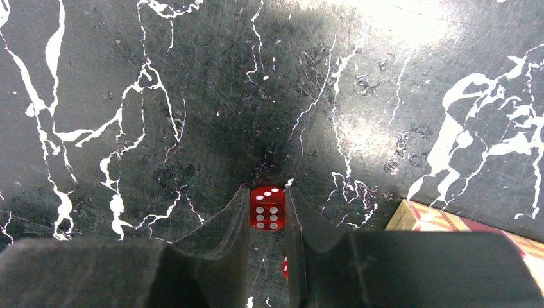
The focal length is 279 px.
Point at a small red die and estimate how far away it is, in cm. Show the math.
Location: (267, 207)
Edges: (267, 186), (267, 230)
Apparent span = 230 - 186 = 44 px
Real span ≈ 2.4 cm
Distance = focal length · real span / apparent span = 279 · 2.4 / 44 = 15.2 cm
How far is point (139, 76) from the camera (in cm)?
13.3
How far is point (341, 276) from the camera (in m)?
0.042
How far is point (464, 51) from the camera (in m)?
0.119
